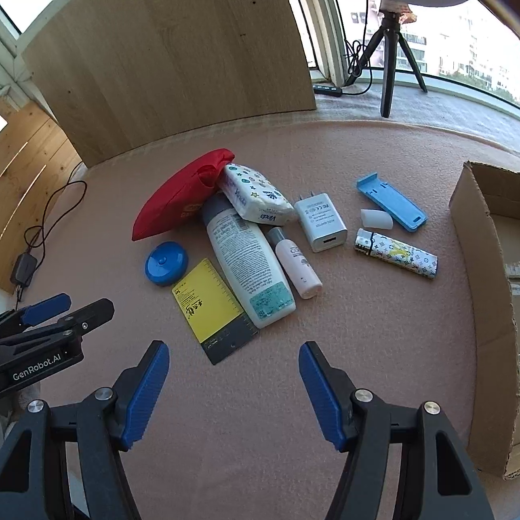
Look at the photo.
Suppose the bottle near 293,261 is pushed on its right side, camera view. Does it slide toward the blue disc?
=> Yes
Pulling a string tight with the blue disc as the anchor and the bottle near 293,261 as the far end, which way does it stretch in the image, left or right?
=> Right
